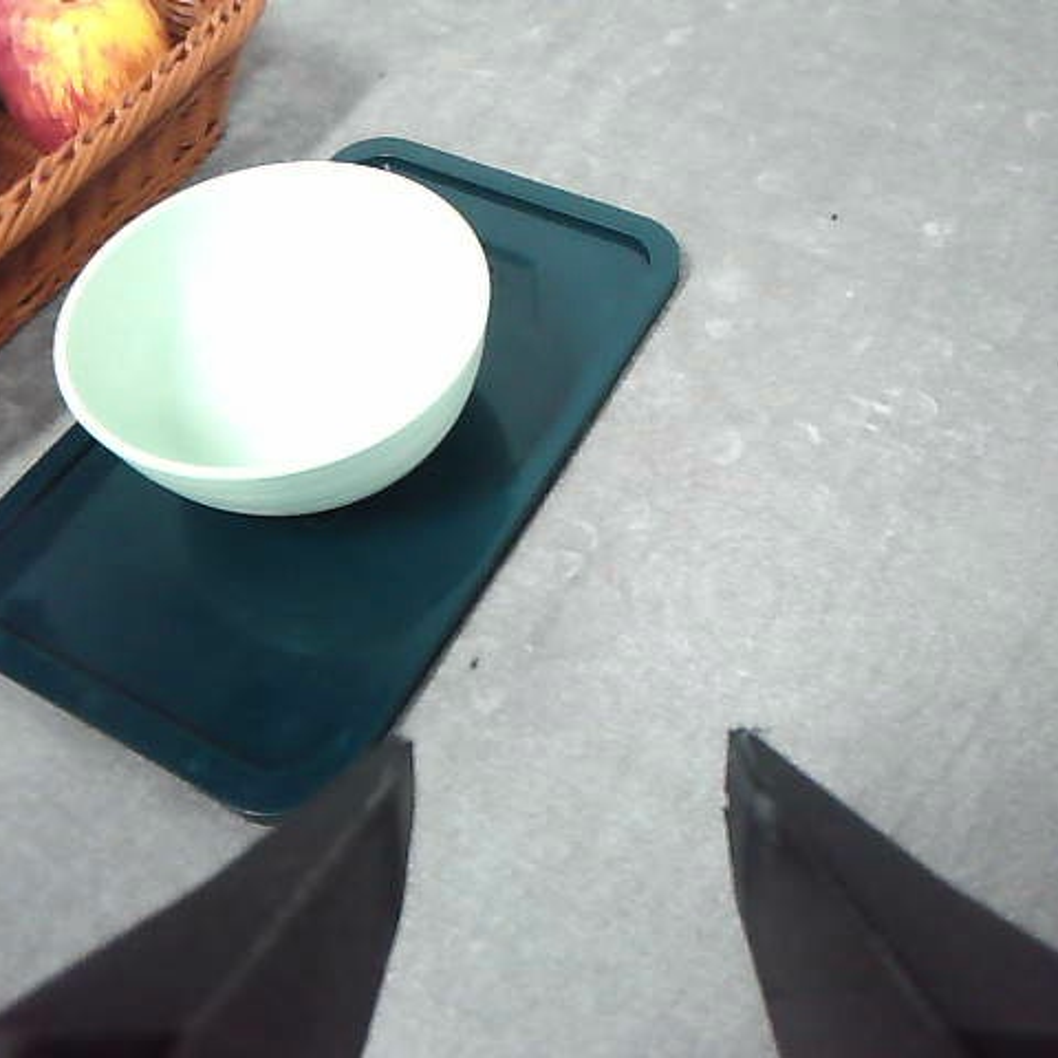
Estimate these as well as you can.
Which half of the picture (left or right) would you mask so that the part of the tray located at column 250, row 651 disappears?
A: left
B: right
A
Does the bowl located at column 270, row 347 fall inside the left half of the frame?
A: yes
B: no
A
